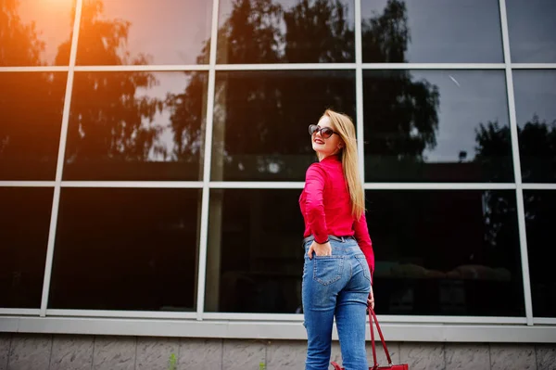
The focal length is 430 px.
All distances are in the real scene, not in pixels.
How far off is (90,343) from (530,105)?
215 inches

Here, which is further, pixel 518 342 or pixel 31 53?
pixel 31 53

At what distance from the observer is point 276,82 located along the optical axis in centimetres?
516

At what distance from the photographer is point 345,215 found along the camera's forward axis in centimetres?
266

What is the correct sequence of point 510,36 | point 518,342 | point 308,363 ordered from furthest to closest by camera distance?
point 510,36
point 518,342
point 308,363

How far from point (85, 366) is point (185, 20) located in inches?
161

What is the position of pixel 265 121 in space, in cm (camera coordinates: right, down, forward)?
(-15, -74, 510)

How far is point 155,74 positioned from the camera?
5273 mm

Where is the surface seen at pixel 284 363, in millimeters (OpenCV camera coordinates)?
(60, 1792, 4332)

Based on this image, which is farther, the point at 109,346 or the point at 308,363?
the point at 109,346

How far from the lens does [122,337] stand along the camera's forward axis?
4457mm

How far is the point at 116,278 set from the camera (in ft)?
15.9

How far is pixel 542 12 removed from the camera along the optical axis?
16.8ft

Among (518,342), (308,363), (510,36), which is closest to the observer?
(308,363)

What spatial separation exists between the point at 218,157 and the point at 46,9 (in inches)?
118

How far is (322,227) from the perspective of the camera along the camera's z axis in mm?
2463

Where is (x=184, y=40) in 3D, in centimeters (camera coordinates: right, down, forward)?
(-115, -178, 532)

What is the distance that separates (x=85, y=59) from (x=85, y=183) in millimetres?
1551

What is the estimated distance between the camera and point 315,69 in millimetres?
5141

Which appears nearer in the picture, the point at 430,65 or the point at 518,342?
the point at 518,342

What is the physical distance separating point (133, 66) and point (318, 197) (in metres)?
3.76

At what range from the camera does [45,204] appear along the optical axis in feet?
16.3

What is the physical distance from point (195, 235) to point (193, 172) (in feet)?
2.33
